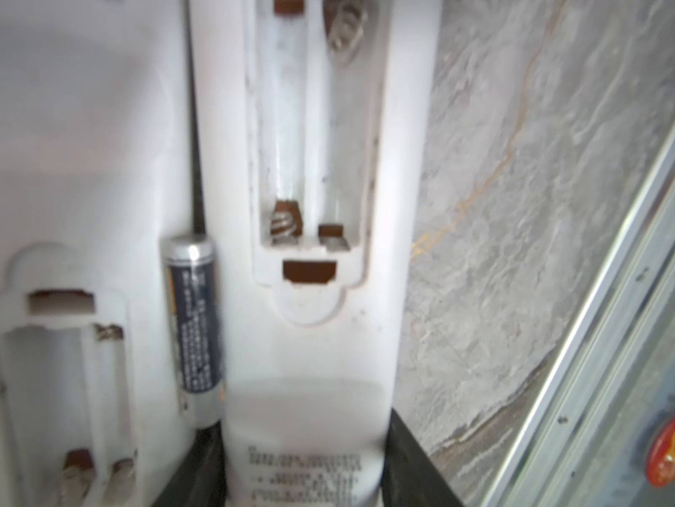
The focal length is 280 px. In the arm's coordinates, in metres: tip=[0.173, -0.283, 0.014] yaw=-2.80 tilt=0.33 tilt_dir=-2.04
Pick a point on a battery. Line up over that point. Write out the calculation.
Battery: pixel (187, 250)
Where the gripper would land: (299, 426)
Gap right in the picture ≈ -0.028 m
Gap up in the picture ≈ 0.060 m
Picture right, in the arm's axes = (cos(yaw), sin(yaw)) = (cos(-2.80), sin(-2.80)) = (-0.942, -0.335)
Picture up, in the arm's axes = (-sin(yaw), cos(yaw)) = (0.335, -0.942)
Move = gap right × picture right + gap up × picture up = -0.028 × (-0.942, -0.335) + 0.060 × (0.335, -0.942) = (0.046, -0.047) m
Target = tip + move = (0.173, -0.283) + (0.046, -0.047) = (0.219, -0.330) m
Distance to move = √(0.046² + (-0.047)²) = 0.066 m
Lined up before moving (within 0.02 m)? 0.066 ≥ 0.02, so no
